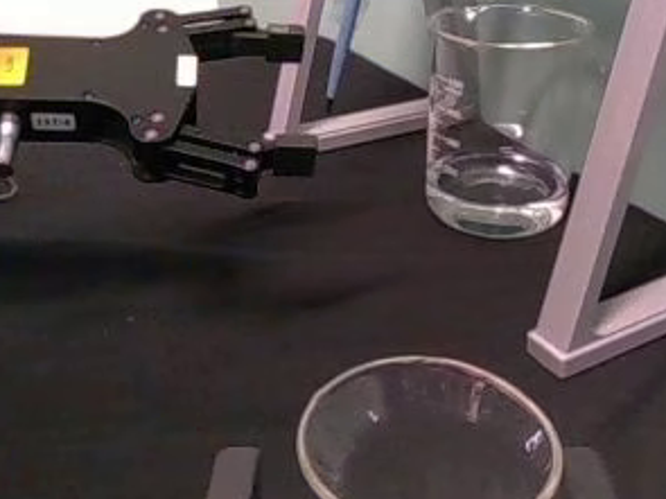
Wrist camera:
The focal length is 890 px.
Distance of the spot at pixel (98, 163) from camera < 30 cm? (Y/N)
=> N
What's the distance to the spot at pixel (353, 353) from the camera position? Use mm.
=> 418 mm
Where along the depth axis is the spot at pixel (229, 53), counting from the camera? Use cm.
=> 42.2 cm
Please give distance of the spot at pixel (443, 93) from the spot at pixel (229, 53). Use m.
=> 0.129 m
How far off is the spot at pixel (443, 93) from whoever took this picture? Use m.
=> 0.487 m
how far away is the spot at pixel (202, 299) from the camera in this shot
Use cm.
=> 45.9 cm
